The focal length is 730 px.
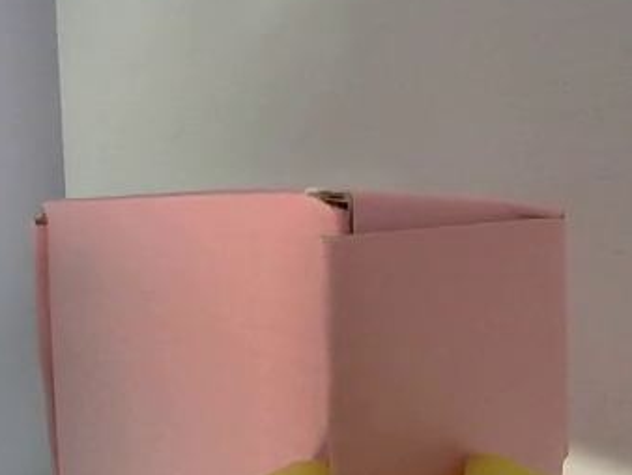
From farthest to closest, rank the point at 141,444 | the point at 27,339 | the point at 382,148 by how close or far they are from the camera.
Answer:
1. the point at 27,339
2. the point at 382,148
3. the point at 141,444

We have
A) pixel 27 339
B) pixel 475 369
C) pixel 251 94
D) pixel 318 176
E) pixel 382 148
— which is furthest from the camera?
pixel 27 339

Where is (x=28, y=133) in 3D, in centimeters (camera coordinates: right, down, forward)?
(-25.1, -9.2, 66.3)

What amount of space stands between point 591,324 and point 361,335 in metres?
0.12

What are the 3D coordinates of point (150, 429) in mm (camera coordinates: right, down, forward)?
(-33, 38, 151)

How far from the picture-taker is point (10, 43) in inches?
25.76

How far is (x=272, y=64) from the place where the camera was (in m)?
0.32

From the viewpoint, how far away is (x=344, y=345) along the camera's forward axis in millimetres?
87

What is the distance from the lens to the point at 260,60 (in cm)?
33.0

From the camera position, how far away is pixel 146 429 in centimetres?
15.3

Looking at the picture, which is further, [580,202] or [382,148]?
[382,148]

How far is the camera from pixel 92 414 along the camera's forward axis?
179 mm

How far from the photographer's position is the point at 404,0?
0.24 meters

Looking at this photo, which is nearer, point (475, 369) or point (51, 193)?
point (475, 369)

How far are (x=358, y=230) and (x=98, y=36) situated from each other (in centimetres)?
52.1

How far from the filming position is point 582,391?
0.19m

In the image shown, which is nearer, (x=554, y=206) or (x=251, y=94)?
(x=554, y=206)

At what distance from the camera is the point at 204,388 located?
129 millimetres

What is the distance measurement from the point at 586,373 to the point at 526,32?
93 millimetres

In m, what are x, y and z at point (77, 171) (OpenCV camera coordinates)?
(-0.200, -0.057, 0.634)

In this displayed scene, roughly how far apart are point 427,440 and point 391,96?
0.564 ft

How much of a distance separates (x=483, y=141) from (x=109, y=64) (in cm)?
38.9
